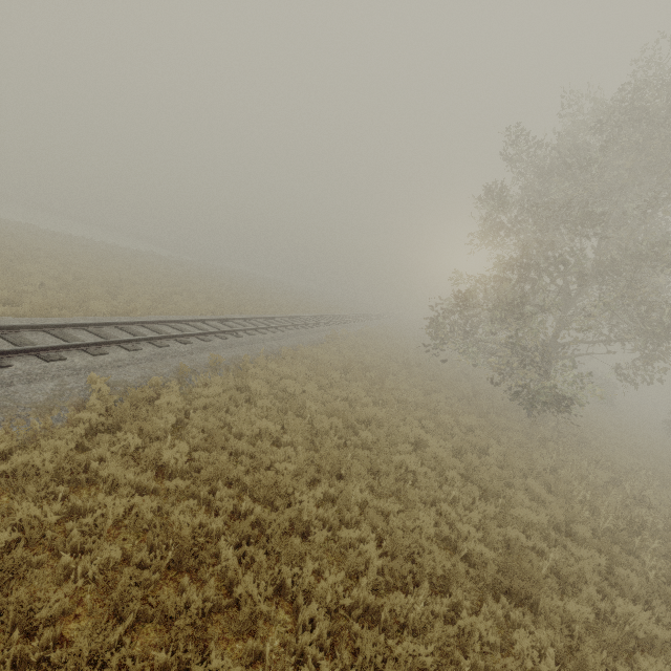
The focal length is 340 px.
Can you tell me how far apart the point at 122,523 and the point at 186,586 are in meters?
1.63

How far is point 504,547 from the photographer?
7293mm

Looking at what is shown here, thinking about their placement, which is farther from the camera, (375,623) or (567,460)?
(567,460)

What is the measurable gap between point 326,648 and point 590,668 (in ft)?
12.6

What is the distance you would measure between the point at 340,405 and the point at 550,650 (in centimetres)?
780

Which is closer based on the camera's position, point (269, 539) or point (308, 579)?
point (308, 579)

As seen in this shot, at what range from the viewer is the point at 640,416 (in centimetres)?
3116

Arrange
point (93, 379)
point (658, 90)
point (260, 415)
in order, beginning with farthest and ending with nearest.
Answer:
1. point (658, 90)
2. point (260, 415)
3. point (93, 379)

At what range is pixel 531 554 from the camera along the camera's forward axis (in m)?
7.05

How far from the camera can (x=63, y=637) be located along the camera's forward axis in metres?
3.70

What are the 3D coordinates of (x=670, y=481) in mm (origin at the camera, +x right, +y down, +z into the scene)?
(15179, 6628, 15203)

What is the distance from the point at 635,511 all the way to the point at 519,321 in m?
7.59

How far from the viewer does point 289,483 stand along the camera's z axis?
21.7ft

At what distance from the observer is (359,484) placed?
22.4 ft

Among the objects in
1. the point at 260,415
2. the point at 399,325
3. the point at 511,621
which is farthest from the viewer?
the point at 399,325

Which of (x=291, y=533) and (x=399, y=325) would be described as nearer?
(x=291, y=533)

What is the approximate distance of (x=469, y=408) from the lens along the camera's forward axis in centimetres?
1706

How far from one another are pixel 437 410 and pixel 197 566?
12.6 m

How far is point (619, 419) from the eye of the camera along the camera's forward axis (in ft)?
84.7

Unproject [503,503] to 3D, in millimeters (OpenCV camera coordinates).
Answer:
(4397, 4397, 8766)

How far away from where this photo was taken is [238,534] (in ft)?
18.0
